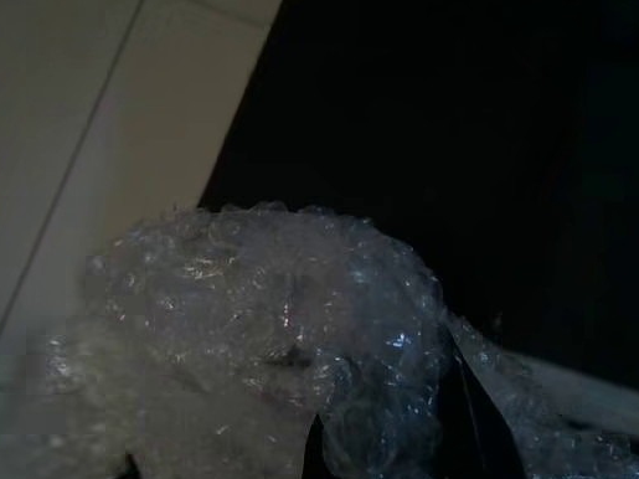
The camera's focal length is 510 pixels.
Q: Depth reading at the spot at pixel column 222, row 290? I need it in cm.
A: Around 11.5 cm
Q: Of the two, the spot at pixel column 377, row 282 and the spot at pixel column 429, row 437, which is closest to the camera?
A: The spot at pixel column 429, row 437
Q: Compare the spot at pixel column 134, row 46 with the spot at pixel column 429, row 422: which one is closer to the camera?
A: The spot at pixel column 429, row 422
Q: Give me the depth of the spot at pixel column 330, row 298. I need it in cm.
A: Around 9.5 cm
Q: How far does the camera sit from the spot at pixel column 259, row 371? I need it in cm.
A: Around 10.4 cm
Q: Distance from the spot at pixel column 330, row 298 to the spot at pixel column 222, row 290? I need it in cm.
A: Around 3.1 cm
